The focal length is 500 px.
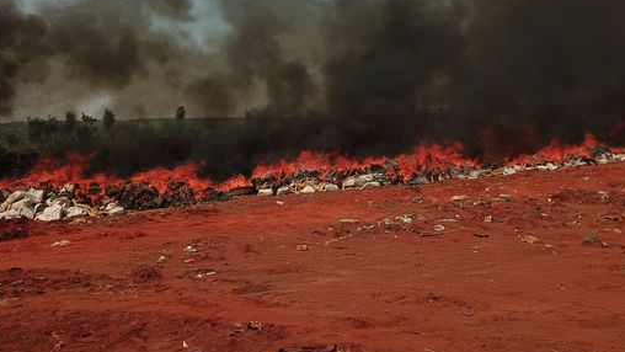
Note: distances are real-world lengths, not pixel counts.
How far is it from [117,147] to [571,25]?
79.8ft

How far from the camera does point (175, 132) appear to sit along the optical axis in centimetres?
2708

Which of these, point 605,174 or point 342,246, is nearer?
point 342,246

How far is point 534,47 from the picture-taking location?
85.4 feet

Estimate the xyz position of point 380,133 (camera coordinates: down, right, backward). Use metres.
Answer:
(-2.00, 3.22, -23.36)

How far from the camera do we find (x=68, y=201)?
1980cm

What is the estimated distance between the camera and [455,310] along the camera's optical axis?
5298mm

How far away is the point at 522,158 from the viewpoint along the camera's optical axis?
21544 mm

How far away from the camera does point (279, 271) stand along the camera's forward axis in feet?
24.9

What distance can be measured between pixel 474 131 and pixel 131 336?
20138mm

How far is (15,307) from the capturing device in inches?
227

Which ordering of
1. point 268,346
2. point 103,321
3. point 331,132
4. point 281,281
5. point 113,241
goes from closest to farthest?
point 268,346 < point 103,321 < point 281,281 < point 113,241 < point 331,132

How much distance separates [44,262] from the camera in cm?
877

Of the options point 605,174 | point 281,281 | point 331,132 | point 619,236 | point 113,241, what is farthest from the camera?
point 331,132

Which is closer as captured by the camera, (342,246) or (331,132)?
(342,246)

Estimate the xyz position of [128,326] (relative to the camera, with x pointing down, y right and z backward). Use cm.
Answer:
(149, -182, -494)

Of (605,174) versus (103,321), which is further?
(605,174)

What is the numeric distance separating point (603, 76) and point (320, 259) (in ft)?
73.0

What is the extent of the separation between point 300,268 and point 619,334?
4.38m

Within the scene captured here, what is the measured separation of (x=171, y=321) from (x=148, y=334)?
30 centimetres

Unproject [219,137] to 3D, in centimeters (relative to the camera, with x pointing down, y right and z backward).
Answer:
(-184, -441, -2364)

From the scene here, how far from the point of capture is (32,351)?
4450 millimetres

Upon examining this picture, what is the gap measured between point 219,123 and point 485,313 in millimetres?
25590
